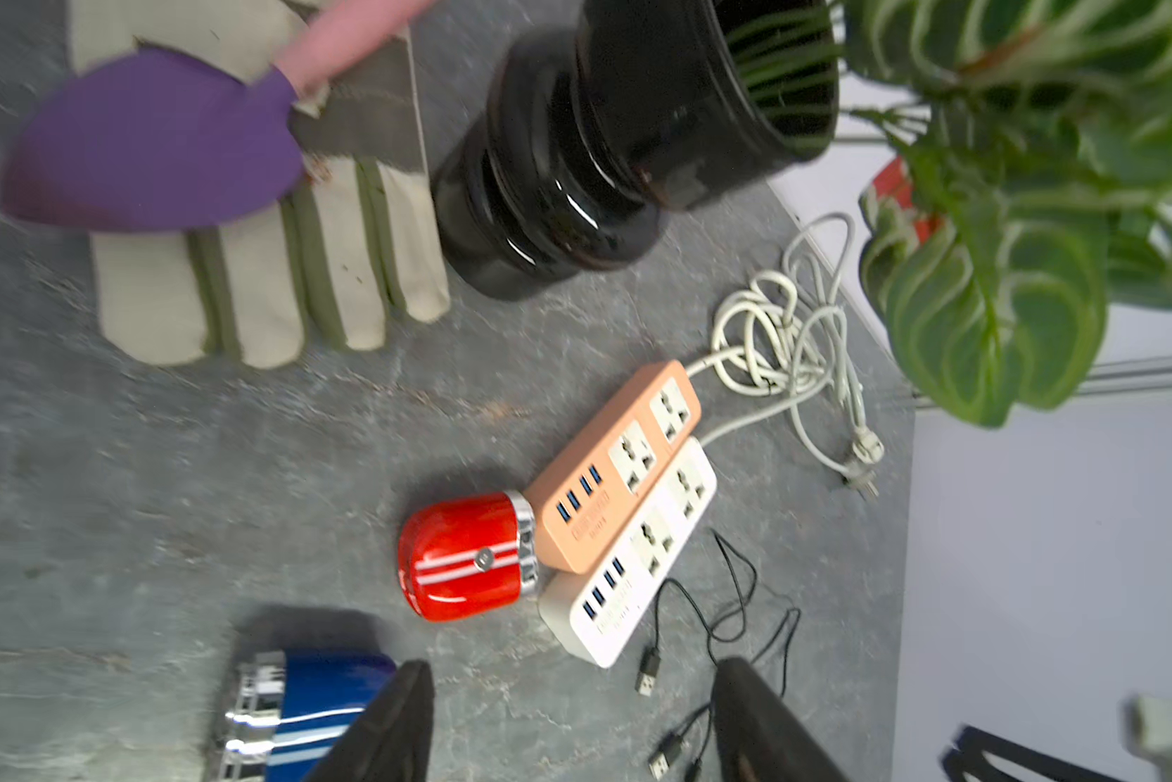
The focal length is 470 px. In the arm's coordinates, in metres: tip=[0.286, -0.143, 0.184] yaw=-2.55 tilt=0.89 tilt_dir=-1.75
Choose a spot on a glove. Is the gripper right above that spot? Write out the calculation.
Glove: pixel (263, 293)
Spot straight below the gripper: (333, 568)
Error right in the image ≈ -0.038 m
Error up in the image ≈ 0.112 m
Image right, in the arm's axes = (cos(yaw), sin(yaw)) = (cos(-2.55), sin(-2.55)) = (-0.830, -0.558)
Image up, in the arm's axes = (-sin(yaw), cos(yaw)) = (0.558, -0.830)
Move = error right × image right + error up × image up = -0.038 × (-0.830, -0.558) + 0.112 × (0.558, -0.830) = (0.094, -0.072) m
Target = tip + move = (0.286, -0.143) + (0.094, -0.072) = (0.380, -0.215) m
Length of the move = √(0.094² + (-0.072)²) = 0.118 m
Lined up (within 0.02 m)? 0.118 ≥ 0.02, so no
